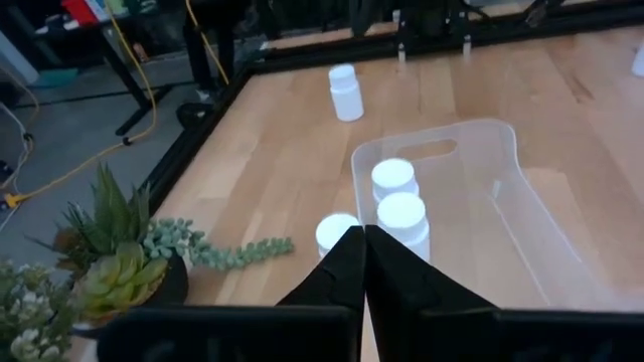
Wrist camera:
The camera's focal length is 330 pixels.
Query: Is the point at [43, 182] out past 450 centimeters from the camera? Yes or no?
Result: No
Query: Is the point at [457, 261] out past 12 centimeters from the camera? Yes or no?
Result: Yes
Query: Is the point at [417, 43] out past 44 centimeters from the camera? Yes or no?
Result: Yes
